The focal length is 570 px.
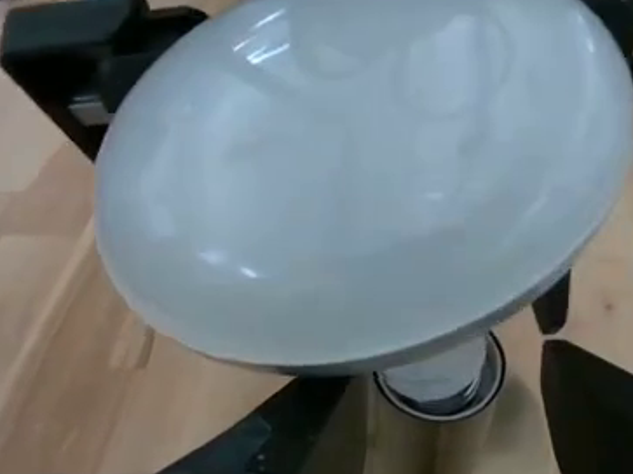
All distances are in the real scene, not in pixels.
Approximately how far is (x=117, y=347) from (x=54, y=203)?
0.12 meters

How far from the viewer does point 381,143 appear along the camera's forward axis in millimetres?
90

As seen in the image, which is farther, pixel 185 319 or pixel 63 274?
pixel 63 274

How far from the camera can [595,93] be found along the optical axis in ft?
0.28

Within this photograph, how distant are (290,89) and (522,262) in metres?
0.05

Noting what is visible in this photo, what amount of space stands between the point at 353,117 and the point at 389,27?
0.02 meters

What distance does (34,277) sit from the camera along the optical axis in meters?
0.31

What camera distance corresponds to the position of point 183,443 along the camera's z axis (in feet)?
0.77

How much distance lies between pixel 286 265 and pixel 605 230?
26.0 centimetres

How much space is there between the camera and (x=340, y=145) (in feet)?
0.30

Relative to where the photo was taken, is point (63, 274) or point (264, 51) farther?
point (63, 274)

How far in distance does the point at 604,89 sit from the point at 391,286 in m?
0.05

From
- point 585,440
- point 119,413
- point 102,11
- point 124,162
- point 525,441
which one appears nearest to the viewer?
point 585,440

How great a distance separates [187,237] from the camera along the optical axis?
89 mm

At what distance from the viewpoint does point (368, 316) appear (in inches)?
3.16

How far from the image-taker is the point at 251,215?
0.09 meters

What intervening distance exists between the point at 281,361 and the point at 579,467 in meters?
0.05

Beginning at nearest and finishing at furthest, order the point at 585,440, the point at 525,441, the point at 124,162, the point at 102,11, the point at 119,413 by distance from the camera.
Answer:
the point at 585,440 → the point at 124,162 → the point at 102,11 → the point at 525,441 → the point at 119,413

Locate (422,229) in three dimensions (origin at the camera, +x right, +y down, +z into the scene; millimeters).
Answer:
(16, -1, 81)

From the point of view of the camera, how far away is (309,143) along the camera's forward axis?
3.67 inches

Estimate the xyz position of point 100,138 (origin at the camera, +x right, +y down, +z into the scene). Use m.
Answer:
(-0.056, -0.026, 0.161)

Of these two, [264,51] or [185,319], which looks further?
[264,51]

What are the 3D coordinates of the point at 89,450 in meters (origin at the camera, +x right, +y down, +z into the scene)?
(-0.090, 0.086, 0.239)
